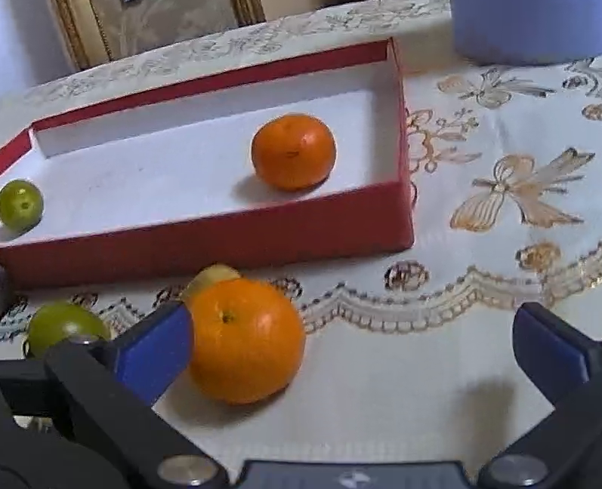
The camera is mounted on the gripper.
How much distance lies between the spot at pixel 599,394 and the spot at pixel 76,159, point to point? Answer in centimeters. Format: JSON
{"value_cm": 43.9}
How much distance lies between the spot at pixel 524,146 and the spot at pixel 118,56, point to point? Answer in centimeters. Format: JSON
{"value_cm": 94.1}
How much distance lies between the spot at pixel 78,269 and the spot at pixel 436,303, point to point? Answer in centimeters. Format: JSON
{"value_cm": 17.5}
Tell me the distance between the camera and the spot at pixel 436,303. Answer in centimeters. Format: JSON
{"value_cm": 20.7}
